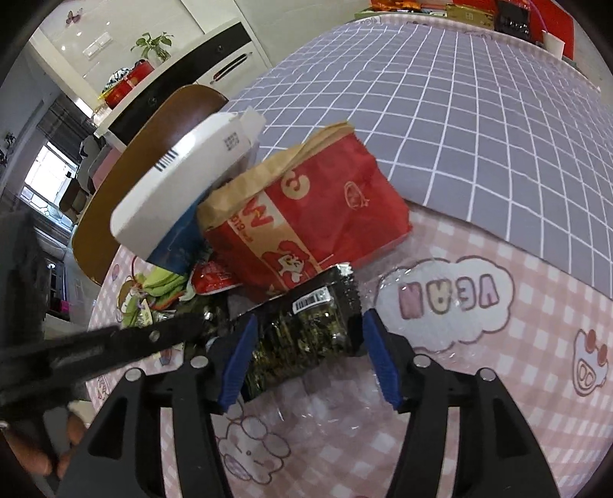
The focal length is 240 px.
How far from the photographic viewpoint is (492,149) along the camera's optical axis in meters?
0.15

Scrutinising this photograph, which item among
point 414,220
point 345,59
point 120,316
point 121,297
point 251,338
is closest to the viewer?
point 251,338

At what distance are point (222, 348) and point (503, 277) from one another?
168mm

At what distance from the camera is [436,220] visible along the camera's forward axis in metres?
0.15

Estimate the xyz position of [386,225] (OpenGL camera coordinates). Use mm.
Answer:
(48, 19, -140)

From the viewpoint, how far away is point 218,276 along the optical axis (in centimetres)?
15.3

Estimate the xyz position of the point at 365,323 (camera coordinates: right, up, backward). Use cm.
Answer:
(2.8, -3.3, -11.0)

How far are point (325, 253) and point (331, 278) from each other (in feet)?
0.06

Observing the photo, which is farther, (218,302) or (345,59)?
(345,59)

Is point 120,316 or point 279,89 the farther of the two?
point 279,89

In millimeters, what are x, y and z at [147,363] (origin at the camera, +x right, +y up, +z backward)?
(-170, -112, -187)

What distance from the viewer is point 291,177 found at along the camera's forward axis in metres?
0.13

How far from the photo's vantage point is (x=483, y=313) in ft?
0.37

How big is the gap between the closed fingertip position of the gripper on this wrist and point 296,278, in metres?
0.03

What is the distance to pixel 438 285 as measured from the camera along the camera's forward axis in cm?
13.2

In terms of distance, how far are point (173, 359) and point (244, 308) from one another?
95 millimetres

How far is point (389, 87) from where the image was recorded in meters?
0.23

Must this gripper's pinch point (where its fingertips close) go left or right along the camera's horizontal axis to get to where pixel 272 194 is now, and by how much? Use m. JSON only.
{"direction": "left", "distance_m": 0.021}

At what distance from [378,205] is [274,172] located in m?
0.07

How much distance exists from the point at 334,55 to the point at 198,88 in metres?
0.28

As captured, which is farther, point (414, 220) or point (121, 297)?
point (121, 297)

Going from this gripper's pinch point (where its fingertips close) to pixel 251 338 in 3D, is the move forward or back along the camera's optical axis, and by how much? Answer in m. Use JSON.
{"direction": "back", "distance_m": 0.025}

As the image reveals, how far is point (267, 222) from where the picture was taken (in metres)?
0.13

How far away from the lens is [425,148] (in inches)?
6.86

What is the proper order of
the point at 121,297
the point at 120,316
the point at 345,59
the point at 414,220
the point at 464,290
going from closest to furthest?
the point at 464,290, the point at 414,220, the point at 121,297, the point at 120,316, the point at 345,59

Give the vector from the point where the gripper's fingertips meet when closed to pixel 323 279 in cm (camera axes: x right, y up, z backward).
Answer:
(0.8, 2.4, -0.4)

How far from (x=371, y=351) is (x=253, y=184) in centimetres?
10.4
